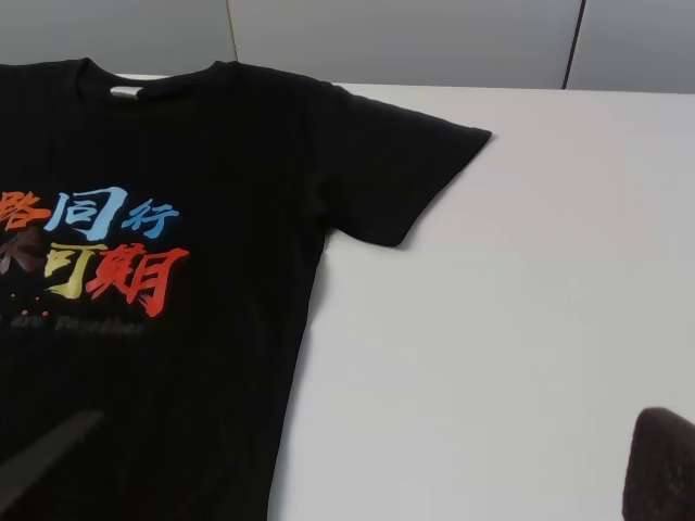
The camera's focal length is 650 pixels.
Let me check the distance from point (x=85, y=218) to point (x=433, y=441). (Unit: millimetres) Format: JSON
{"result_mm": 334}
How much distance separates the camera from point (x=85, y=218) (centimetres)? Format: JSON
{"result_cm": 53.8}
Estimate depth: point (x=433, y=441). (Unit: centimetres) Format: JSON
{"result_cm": 39.3}
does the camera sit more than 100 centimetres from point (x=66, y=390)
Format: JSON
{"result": false}
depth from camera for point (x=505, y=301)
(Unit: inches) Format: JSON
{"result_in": 18.1}
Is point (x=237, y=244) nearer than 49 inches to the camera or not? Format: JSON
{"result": true}
